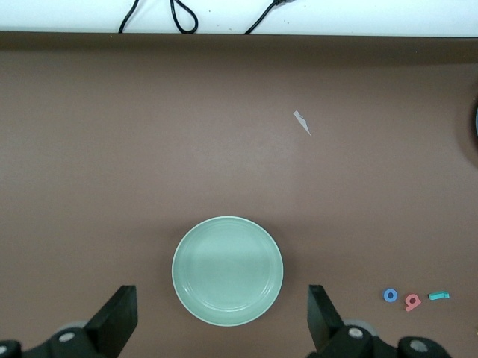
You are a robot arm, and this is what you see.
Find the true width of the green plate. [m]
Edge to edge, the green plate spans 0.199 m.

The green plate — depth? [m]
Measured from the camera, the green plate is 0.538 m away.

